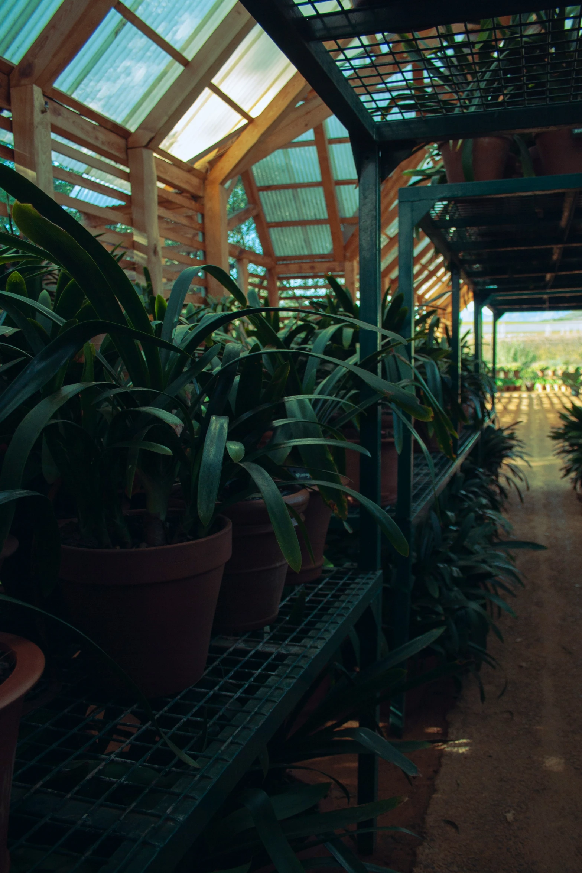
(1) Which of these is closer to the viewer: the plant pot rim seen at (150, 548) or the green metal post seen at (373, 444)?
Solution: That's the plant pot rim.
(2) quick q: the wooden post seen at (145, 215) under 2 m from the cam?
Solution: No.
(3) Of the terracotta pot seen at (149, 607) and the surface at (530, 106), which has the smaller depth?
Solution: The terracotta pot seen at (149, 607) is nearer.
